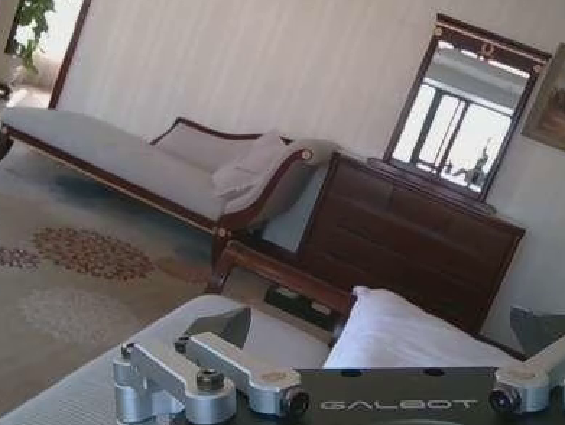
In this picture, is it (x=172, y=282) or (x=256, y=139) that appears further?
(x=256, y=139)

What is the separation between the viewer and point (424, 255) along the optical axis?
10.482ft

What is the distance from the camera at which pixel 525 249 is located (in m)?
3.480

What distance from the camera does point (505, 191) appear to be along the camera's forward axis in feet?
11.422

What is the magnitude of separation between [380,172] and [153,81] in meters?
1.809

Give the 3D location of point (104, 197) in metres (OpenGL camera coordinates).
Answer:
(-1.140, 0.103, -3.844)

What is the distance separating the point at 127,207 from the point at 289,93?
128.9cm

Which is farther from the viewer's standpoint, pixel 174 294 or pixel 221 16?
pixel 221 16

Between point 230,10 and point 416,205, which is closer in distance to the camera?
point 416,205

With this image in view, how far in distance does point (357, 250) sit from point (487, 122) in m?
1.160

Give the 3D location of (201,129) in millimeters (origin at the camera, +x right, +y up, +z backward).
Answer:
(-539, 564, -3918)

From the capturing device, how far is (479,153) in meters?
3.468

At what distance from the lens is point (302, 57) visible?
12.302 ft

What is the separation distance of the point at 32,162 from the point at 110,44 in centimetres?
97.0

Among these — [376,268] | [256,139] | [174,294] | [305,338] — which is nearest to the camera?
[305,338]

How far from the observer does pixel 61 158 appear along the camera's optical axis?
352.5 centimetres

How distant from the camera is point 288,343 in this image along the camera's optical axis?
165.9cm

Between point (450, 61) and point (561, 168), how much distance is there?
38.07 inches

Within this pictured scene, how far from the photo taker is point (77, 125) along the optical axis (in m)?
3.743

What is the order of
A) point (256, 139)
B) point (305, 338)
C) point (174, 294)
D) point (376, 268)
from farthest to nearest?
point (256, 139), point (376, 268), point (174, 294), point (305, 338)

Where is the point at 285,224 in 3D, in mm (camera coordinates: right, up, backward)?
(25, -80, -3845)

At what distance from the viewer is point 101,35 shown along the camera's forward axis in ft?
13.510

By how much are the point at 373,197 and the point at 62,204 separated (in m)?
1.786
